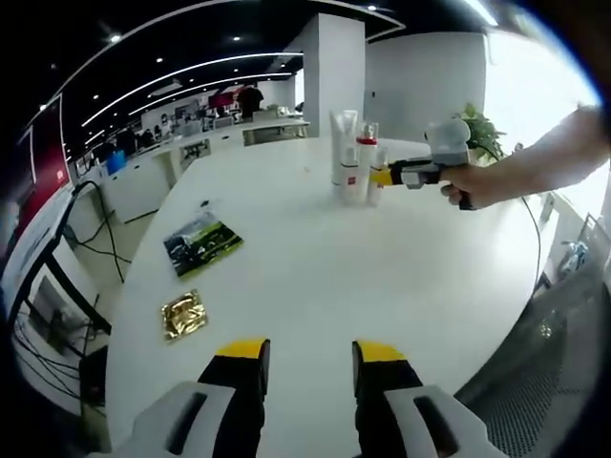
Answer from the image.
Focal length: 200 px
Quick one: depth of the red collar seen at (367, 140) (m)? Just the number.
0.352
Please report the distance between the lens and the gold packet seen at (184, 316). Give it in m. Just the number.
0.203
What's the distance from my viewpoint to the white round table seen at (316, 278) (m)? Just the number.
0.254
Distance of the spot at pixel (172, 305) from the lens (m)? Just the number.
0.213
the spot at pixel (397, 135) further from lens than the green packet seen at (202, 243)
yes
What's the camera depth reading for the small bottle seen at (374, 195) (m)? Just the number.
0.387
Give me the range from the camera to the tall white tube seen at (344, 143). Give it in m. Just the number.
0.339
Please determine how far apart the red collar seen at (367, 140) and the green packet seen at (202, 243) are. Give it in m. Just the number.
0.364
